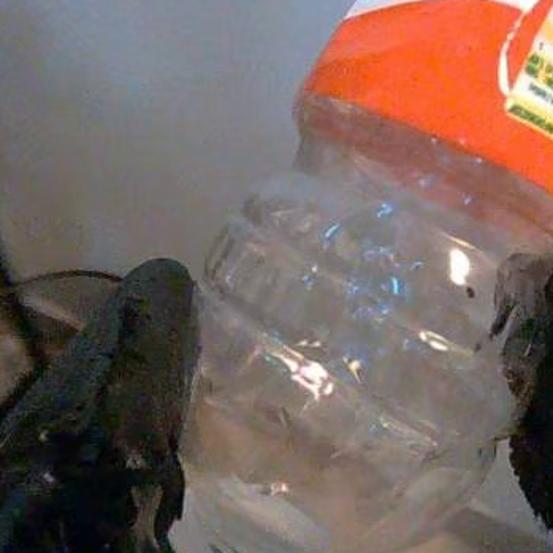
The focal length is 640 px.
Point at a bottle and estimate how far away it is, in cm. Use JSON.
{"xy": [482, 106], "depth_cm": 7.2}
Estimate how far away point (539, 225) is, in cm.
7.8
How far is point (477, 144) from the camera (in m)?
0.072
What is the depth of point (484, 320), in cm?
7.9
